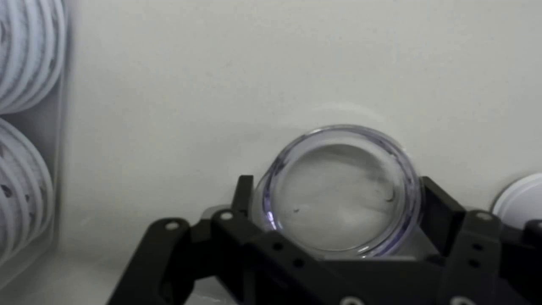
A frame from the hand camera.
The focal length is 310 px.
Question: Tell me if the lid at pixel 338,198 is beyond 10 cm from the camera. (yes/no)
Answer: Yes.

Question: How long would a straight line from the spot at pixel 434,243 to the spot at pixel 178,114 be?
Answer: 14.1 cm.

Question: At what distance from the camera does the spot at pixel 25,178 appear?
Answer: 16.1 cm.

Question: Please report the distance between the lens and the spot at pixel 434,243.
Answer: 13.6 cm.

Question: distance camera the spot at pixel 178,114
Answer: 17.2 cm.

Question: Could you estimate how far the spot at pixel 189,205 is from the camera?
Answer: 18.6 cm.

